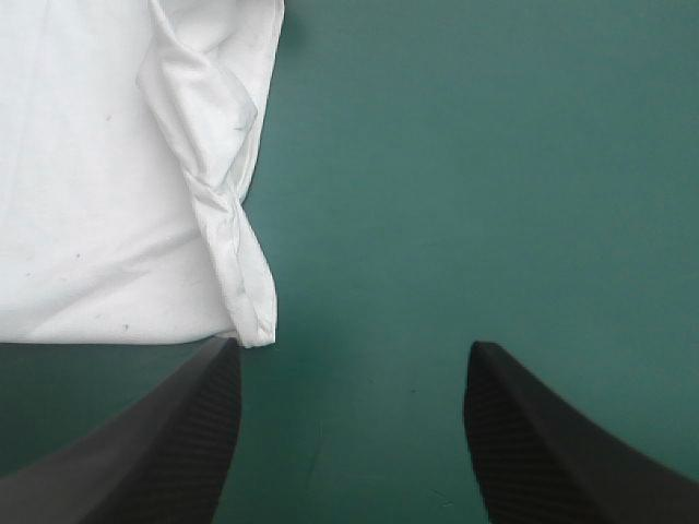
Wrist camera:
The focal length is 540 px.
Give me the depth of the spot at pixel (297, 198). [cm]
It's 31.8 cm away.
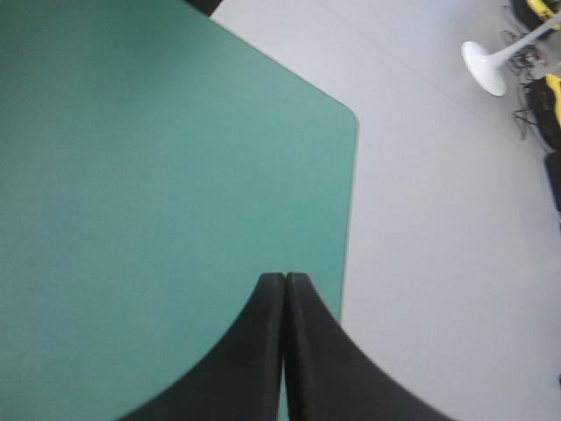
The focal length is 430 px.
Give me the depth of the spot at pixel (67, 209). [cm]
It's 42.1 cm away.
